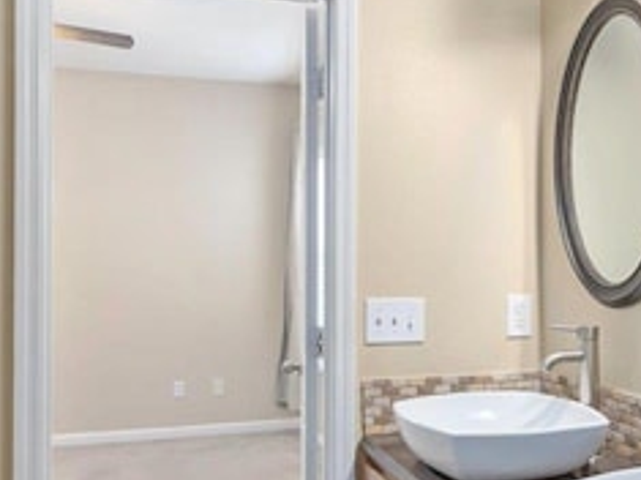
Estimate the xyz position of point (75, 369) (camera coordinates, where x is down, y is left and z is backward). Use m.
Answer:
(0.92, 1.68, -5.35)

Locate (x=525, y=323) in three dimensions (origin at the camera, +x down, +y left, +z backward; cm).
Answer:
(25, -61, -214)

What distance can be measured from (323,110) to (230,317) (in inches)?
150

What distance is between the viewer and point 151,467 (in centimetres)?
479

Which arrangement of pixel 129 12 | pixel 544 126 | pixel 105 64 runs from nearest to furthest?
pixel 544 126 < pixel 129 12 < pixel 105 64

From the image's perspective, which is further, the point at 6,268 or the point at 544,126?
the point at 544,126

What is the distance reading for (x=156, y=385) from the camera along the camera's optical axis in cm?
553

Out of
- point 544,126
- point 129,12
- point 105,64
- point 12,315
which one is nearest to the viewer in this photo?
point 12,315

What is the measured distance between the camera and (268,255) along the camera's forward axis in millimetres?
5792

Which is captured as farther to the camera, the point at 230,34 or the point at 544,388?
the point at 230,34

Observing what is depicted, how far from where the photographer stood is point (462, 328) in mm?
2103

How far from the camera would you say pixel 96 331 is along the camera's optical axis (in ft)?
17.7

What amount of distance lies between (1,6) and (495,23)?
130 centimetres

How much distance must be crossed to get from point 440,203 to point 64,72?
4.06 metres

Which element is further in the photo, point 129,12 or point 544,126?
point 129,12

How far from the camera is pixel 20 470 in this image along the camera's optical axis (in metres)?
1.81

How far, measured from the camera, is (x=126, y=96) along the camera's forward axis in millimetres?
5546

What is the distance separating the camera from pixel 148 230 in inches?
219

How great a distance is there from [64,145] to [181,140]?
2.61ft

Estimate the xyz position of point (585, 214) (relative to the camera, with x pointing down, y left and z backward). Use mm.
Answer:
(-66, -718, -1947)

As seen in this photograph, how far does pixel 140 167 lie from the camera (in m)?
5.56

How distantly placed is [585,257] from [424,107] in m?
0.61

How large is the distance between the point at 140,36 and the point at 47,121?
119 inches
